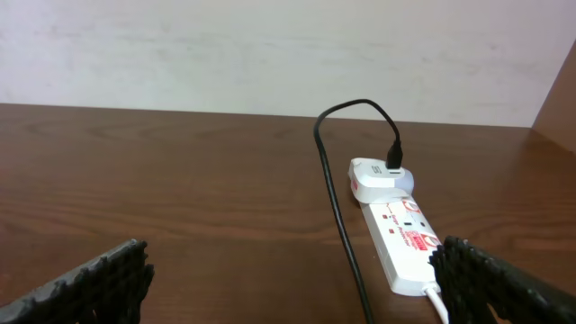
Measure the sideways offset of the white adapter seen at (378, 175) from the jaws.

right 0.107 metres

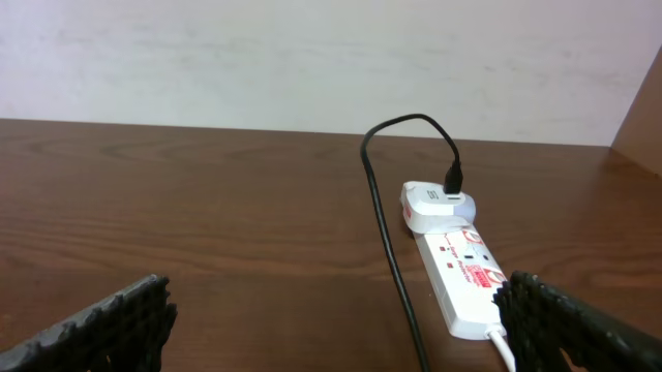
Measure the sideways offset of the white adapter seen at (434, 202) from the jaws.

right 0.107 metres

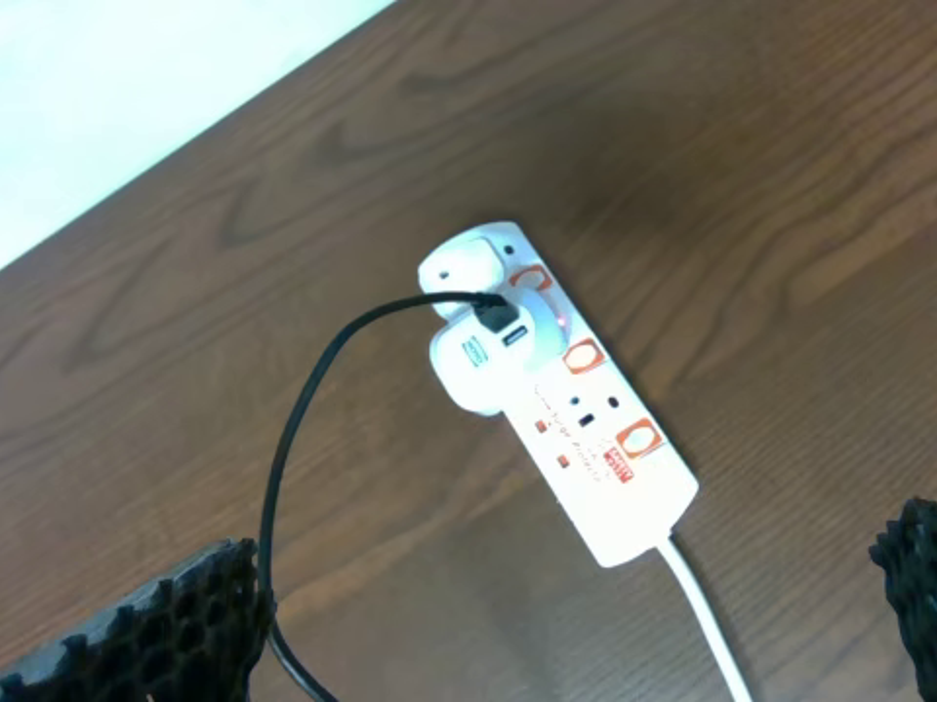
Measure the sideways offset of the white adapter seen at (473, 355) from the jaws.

left 0.040 metres

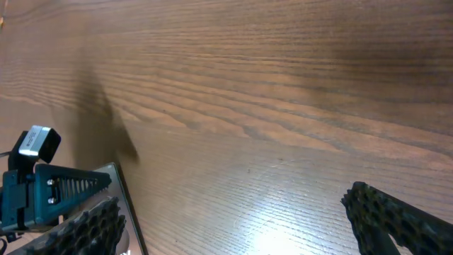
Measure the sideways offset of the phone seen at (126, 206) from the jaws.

left 0.141 metres

